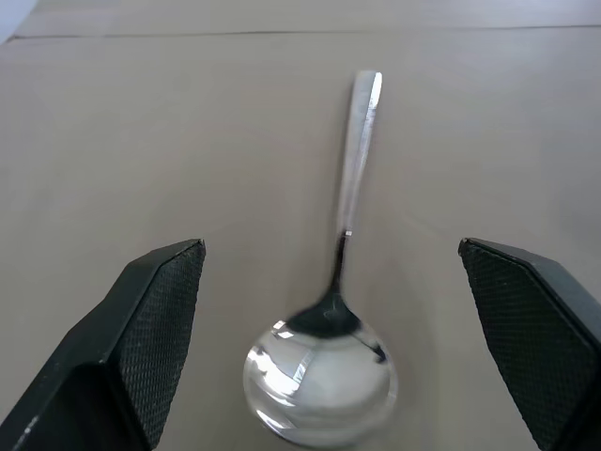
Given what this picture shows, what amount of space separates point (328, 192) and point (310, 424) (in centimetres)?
8.5

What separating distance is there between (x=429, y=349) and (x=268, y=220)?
0.07 m

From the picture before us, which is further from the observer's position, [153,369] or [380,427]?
[380,427]

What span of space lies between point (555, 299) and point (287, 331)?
73 millimetres

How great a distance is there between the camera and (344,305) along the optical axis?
0.12m

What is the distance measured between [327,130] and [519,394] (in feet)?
0.42

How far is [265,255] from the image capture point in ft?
0.43

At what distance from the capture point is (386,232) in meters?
0.13

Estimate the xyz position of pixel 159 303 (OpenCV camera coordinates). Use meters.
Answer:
(-0.027, 0.014, 0.070)

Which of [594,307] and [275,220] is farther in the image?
[275,220]

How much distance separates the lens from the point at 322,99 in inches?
7.19

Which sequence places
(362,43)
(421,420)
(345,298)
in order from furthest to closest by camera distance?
(362,43)
(345,298)
(421,420)

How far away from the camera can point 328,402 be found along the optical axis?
10.2 centimetres

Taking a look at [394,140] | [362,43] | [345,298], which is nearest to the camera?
[345,298]

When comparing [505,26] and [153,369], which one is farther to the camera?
[505,26]

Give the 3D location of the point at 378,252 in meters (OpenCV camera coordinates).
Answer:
(0.027, 0.009, 0.129)

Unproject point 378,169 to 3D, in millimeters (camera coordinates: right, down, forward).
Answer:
(32, -24, 154)

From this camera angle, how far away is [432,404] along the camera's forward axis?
9.7 cm

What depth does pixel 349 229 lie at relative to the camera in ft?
0.45

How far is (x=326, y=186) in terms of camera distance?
15.1 centimetres

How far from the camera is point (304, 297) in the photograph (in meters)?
0.12
